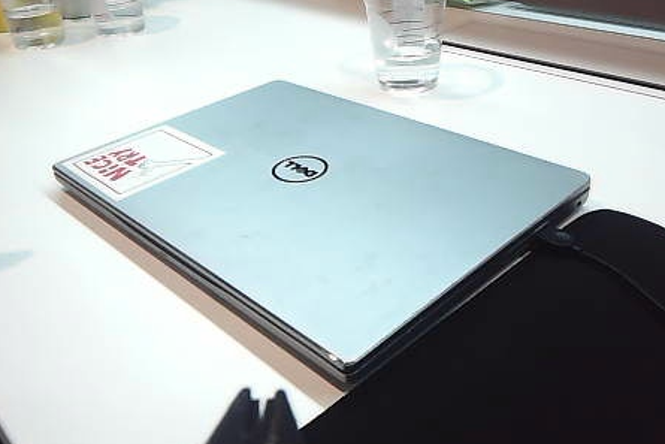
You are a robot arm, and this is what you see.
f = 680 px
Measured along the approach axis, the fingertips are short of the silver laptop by 0.268 meters.
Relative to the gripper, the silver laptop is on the right.
